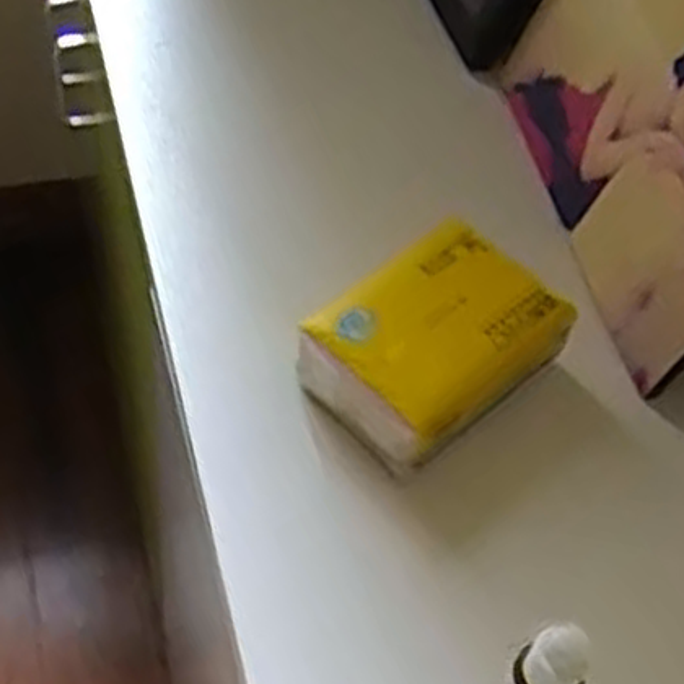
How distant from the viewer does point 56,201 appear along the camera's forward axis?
165.0 centimetres

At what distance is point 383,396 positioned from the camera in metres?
0.657

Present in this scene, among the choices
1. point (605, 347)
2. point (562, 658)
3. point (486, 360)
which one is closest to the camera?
point (562, 658)

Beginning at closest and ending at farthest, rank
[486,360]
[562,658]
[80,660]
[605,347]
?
[562,658] < [486,360] < [605,347] < [80,660]

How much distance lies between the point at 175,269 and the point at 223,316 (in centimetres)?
5.1

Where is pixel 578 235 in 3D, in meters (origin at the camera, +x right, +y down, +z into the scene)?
(0.155, -0.072, 0.783)

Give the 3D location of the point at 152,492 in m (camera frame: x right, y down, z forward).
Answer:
(-0.253, 0.198, 1.531)

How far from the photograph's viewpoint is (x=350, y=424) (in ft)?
2.213

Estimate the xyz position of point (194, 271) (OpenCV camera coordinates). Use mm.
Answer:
(-101, -49, 779)

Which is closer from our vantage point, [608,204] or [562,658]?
[562,658]

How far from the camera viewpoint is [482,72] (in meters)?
0.898

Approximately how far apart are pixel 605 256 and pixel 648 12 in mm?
155

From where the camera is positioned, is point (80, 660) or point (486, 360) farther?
point (80, 660)

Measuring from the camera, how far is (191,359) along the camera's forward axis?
28.37 inches

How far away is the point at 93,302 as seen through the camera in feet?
5.382

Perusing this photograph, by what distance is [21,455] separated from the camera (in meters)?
1.518

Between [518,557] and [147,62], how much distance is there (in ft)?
1.590

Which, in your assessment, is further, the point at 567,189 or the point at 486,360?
the point at 567,189

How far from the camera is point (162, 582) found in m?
1.473

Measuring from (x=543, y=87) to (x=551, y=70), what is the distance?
0.048 feet

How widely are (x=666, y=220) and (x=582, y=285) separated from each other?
0.274ft

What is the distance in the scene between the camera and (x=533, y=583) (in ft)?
2.249

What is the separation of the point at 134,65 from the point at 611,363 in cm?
43.5
